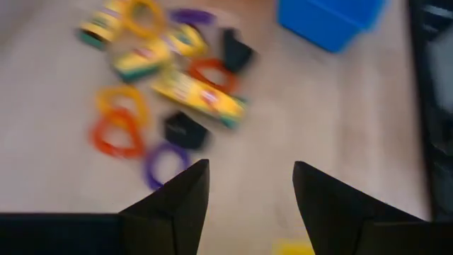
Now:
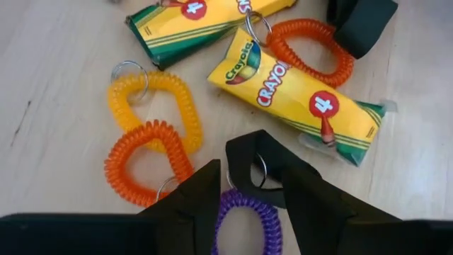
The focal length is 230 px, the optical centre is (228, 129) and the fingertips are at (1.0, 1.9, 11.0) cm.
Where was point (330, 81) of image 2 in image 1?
[222, 88]
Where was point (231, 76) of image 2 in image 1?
[164, 86]
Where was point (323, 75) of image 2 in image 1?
[218, 85]
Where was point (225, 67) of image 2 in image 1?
[161, 82]
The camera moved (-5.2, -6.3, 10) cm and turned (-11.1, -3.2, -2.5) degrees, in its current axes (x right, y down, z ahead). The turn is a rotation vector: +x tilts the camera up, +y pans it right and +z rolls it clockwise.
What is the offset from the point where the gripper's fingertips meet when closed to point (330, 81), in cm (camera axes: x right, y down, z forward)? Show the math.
Same point in image 1: (222, 88)
Lens distortion: small
Corrected for the turn = (222, 88) rotated by (11.1, 3.2, 2.5) degrees = (238, 40)
Parallax in x = 238 - 330 = -92 px
Pixels from centre = 238 - 228 = 10 px
Depth = (focal length · move right - pixels from centre · move ahead) / parallax = (230 · (-5.2) - 10 · 10) / (-92) = (-1196 - 100) / (-92) = -1296 / (-92) = 14.1 cm
Right of the camera = (x - centre x) · depth / focal length = (330 - 228) · 14.1 / 230 = 6.3 cm
Down from the camera = (y - centre y) · depth / focal length = (81 - 129) · 14.1 / 230 = -2.9 cm
From the fingertips = (right, down, depth) - fingertips = (6.3, -2.9, 14.1) - (1.0, 1.9, 11.0) = (5.3, -4.8, 3.1) cm
Between the fingers? no
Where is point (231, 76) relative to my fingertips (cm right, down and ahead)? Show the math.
Same point in image 1: (164, 86)
Lens distortion: small
Corrected for the turn = (164, 86) rotated by (11.1, 3.2, 2.5) degrees = (177, 36)
Parallax in x = 177 - 231 = -54 px
Pixels from centre = 177 - 228 = -51 px
Depth = (focal length · move right - pixels from centre · move ahead) / parallax = (230 · (-5.2) - (-51) · 10) / (-54) = (-1196 - (-510)) / (-54) = -686 / (-54) = 12.7 cm
Right of the camera = (x - centre x) · depth / focal length = (231 - 228) · 12.7 / 230 = 0.2 cm
Down from the camera = (y - centre y) · depth / focal length = (76 - 129) · 12.7 / 230 = -2.9 cm
From the fingertips = (right, down, depth) - fingertips = (0.2, -2.9, 12.7) - (1.0, 1.9, 11.0) = (-0.8, -4.8, 1.7) cm
Between the fingers? no
